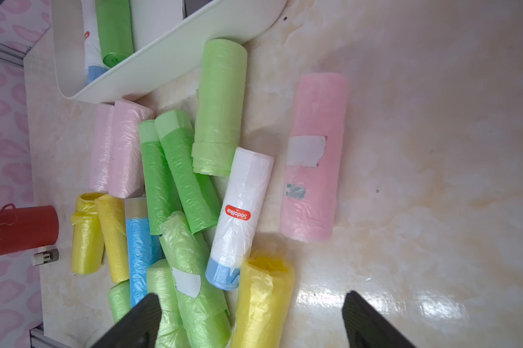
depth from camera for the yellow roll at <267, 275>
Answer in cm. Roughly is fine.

20 cm from the camera.

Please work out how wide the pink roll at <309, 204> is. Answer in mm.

Around 45 mm across.

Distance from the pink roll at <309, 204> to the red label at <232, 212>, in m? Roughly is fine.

Just about 0.08 m.

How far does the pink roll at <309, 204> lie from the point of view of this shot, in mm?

The camera is 175 mm from the pink roll at <309, 204>.

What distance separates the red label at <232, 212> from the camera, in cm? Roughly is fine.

Close to 22 cm.

